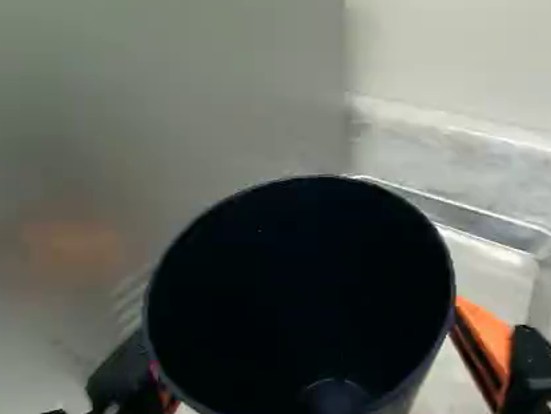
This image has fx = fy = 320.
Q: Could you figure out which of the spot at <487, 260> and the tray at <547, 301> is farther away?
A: Measured from the camera, the farther of the spot at <487, 260> and the tray at <547, 301> is the spot at <487, 260>.
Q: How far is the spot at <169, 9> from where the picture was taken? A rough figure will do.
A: From the look of it, the spot at <169, 9> is 17 cm from the camera.
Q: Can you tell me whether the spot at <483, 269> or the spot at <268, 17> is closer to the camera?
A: Between the spot at <483, 269> and the spot at <268, 17>, the one more in the foreground is the spot at <268, 17>.
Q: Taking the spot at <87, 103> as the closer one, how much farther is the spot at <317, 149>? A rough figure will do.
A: The spot at <317, 149> is more remote from the camera than the spot at <87, 103> by 16 cm.
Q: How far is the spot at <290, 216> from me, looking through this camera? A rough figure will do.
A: The distance between the lens and the spot at <290, 216> is 13 cm.
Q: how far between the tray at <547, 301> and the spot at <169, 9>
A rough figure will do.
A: Straight-line distance, the tray at <547, 301> to the spot at <169, 9>: 31 cm.
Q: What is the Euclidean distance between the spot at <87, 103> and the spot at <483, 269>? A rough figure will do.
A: In the real scene, the spot at <87, 103> and the spot at <483, 269> are separated by 32 cm, point to point.
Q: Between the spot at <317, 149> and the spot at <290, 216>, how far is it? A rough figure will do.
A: The real-world distance between the spot at <290, 216> and the spot at <317, 149> is approximately 20 cm.
